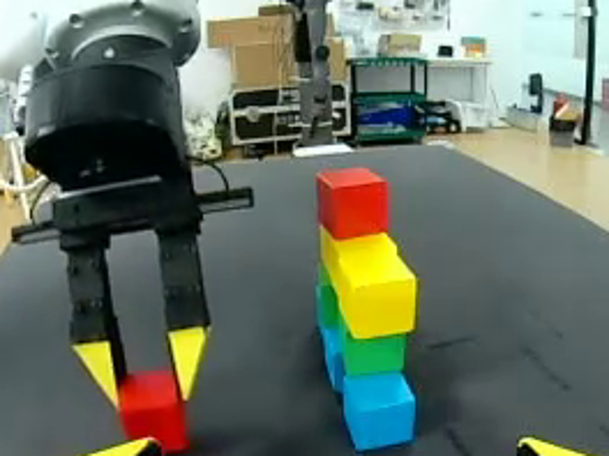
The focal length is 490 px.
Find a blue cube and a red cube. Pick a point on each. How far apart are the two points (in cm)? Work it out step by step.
Blue cube: pixel (379, 406), depth ≈ 23.0 cm
Red cube: pixel (148, 394), depth ≈ 22.2 cm
Offset across the image ≈ 11.4 cm
Depth offset = 23.0 − 22.2 = 0.8 cm
Straight-line distance = √(offset across the image² + depth offset²) = √(11.4² + 0.8²) = 11.4 cm
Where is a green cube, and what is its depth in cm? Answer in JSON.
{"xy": [370, 355], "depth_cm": 24.3}
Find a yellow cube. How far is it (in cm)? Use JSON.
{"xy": [374, 286], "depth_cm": 21.9}
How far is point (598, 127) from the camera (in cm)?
394.6
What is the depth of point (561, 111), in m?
4.116
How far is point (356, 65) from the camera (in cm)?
400.0
